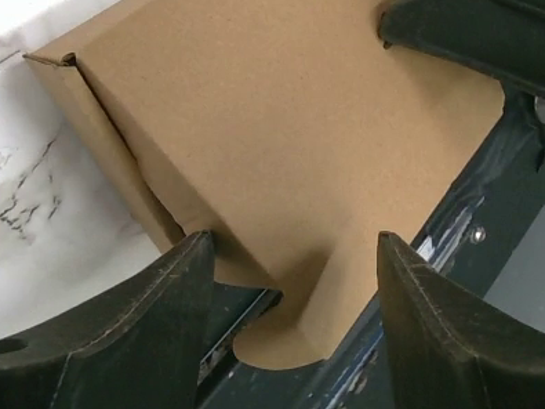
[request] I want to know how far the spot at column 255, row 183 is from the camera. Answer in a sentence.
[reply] In camera coordinates, the spot at column 255, row 183 has a depth of 153 mm.
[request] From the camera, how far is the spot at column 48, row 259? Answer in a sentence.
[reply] The distance from the camera to the spot at column 48, row 259 comes out to 176 mm.
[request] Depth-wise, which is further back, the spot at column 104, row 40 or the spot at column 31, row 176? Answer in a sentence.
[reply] Comparing the spot at column 31, row 176 and the spot at column 104, row 40, the more distant object is the spot at column 31, row 176.
